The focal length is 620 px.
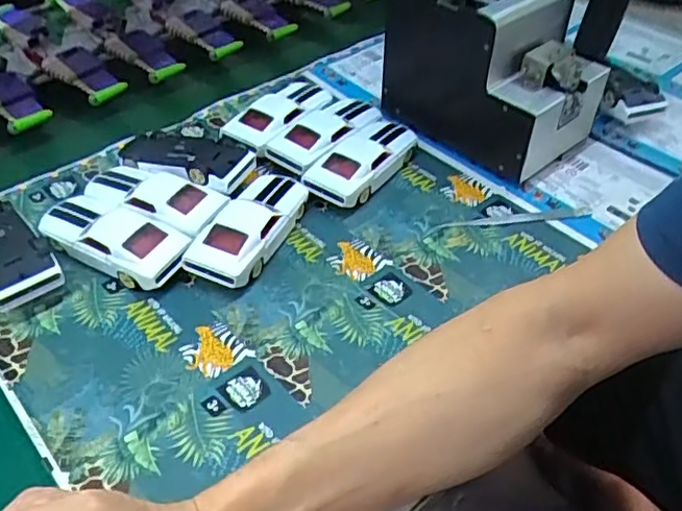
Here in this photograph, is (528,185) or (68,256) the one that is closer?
(68,256)

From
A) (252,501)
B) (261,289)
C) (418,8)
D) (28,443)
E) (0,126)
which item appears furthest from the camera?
(0,126)

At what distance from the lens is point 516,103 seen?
53.6 centimetres

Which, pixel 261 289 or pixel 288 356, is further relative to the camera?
pixel 261 289

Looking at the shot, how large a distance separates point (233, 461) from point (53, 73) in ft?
1.801

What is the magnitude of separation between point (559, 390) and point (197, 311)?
0.267 metres

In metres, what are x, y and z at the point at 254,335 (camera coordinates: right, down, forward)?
(-0.064, 0.059, 0.464)

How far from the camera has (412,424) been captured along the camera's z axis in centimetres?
35.1

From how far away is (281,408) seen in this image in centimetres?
41.9

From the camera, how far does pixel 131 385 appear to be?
432mm

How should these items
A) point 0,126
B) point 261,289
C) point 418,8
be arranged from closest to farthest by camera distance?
1. point 261,289
2. point 418,8
3. point 0,126

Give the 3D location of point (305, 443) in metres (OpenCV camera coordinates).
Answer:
(-0.020, 0.103, 0.341)

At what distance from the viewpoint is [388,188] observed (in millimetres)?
585

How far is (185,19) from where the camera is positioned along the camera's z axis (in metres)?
0.779

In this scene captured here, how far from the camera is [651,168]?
606mm

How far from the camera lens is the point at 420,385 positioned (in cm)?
36.0

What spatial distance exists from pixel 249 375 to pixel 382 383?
0.113 meters

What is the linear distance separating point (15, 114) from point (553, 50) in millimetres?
539

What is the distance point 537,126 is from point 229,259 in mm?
285

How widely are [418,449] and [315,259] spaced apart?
8.34 inches

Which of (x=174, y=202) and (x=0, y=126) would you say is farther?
(x=0, y=126)

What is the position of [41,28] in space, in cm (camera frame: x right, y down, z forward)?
(-37.6, -28.4, 78.2)

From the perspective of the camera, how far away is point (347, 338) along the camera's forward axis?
0.463m
